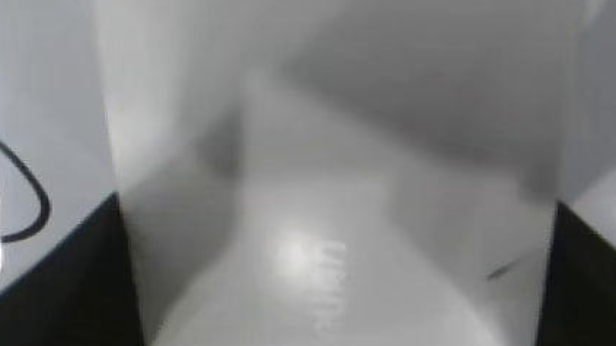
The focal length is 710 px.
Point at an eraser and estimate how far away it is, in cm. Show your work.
Position in the image: (335, 53)
Opposite edges: (111, 136), (562, 136)
Size in pixels = 562 − 111 = 451 px
True size ≈ 6.1 cm
Distance from the camera = focal length × true size / size in pixels = 710 × 6.1 / 451 = 9.6 cm
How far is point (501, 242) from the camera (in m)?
0.10
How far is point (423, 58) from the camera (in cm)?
9.2
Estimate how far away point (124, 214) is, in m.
0.10
